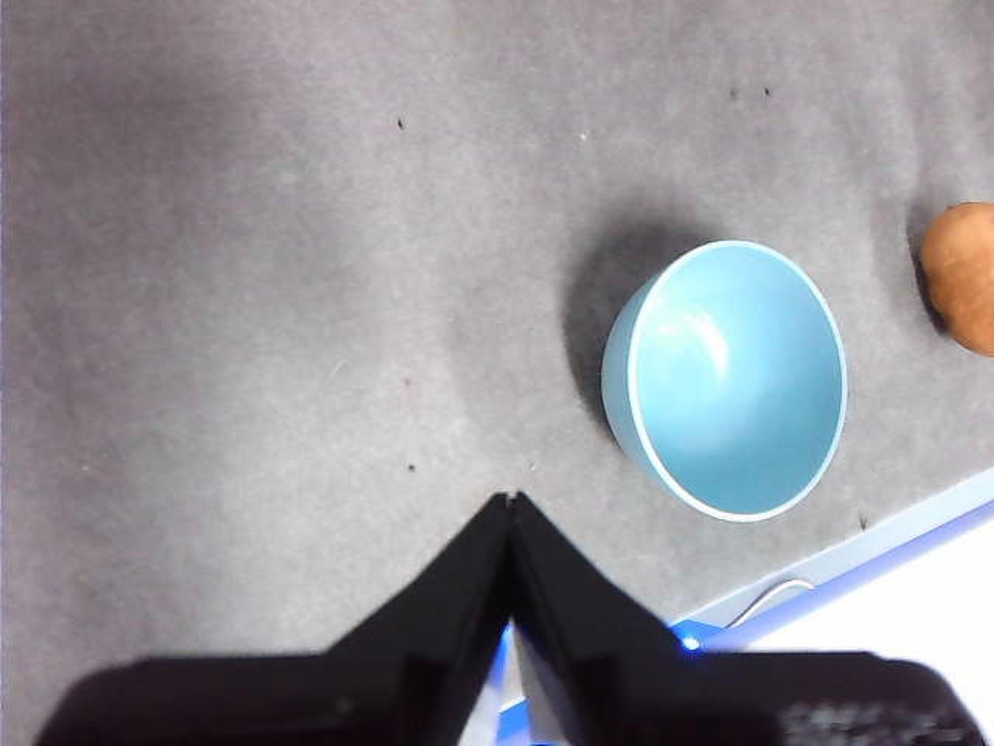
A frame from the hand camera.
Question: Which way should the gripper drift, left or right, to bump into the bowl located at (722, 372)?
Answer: Right

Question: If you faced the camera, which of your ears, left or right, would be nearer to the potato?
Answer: Left

